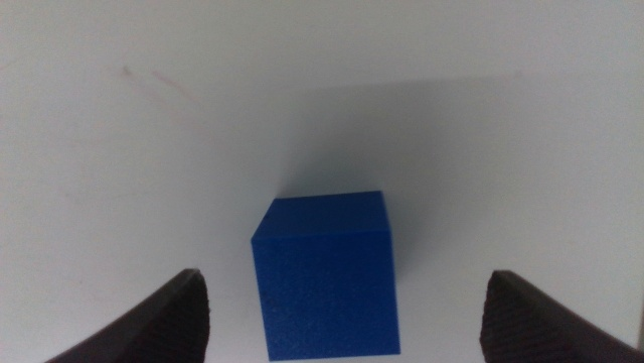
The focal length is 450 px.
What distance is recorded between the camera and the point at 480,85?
0.19 metres

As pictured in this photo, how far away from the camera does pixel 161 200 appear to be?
0.692ft

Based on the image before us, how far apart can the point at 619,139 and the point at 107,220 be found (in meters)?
0.23

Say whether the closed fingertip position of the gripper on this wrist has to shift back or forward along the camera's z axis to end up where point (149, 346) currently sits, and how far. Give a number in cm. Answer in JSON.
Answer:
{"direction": "back", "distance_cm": 3.3}

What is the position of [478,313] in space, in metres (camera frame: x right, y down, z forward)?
(0.076, 0.060, 0.214)

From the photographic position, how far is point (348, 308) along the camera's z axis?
16.3 centimetres

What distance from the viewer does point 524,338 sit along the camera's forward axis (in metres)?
0.10

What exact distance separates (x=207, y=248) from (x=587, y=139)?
0.572 ft

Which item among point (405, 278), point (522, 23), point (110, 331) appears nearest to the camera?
point (110, 331)

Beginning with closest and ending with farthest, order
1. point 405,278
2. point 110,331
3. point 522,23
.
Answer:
1. point 110,331
2. point 522,23
3. point 405,278

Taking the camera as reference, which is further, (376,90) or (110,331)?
(376,90)

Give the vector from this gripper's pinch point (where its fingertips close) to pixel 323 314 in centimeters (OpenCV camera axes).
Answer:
(-0.4, 1.5, 4.5)

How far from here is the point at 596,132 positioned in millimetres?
192

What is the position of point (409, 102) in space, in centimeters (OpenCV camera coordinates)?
(4.0, -3.4, 19.2)

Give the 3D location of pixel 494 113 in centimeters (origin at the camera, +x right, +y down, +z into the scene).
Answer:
(7.6, -3.0, 19.2)

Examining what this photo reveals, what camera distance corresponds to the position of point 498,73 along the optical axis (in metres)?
0.19

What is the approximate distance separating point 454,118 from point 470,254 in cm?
6.3

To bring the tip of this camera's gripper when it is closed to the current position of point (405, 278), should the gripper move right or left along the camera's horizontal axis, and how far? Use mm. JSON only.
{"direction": "right", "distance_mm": 34}

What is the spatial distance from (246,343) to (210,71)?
0.13 meters

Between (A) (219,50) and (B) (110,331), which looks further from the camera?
(A) (219,50)

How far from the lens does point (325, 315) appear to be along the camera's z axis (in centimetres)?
16.4

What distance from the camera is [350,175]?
0.658 ft

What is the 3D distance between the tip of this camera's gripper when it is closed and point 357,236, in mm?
40

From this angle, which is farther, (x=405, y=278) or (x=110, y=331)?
(x=405, y=278)

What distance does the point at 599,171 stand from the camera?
19.6cm

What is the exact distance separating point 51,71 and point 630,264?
10.65 inches
